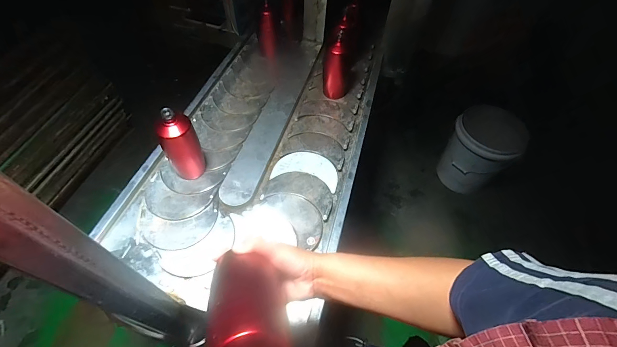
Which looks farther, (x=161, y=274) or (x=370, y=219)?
(x=370, y=219)

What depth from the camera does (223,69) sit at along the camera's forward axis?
108.0 cm

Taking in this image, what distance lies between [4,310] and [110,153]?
0.77 m

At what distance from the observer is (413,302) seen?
35.6cm

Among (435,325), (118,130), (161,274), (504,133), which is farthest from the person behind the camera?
(118,130)

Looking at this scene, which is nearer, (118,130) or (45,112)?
(45,112)

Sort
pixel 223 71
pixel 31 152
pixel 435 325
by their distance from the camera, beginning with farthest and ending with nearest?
pixel 31 152, pixel 223 71, pixel 435 325

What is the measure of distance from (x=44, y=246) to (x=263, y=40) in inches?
38.23

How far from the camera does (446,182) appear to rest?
168.5 cm

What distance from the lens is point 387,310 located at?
0.37m

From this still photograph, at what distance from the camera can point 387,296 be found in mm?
367

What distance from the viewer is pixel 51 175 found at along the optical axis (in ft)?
4.48

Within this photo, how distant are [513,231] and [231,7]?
5.391ft

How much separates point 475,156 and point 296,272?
139.4 centimetres

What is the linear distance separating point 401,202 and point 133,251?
4.139 feet

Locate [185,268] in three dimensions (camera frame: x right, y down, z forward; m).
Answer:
(-0.274, 0.211, 0.694)

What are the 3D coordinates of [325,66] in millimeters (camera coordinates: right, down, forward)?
(53, -328, 953)

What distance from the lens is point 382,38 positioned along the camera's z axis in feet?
3.69

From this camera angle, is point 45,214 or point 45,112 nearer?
point 45,214

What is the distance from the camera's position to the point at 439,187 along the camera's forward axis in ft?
5.53

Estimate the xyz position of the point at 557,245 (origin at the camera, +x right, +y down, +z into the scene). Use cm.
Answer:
(114.6, 33.0, 143.2)

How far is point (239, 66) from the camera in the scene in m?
1.10

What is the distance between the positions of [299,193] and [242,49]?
656mm
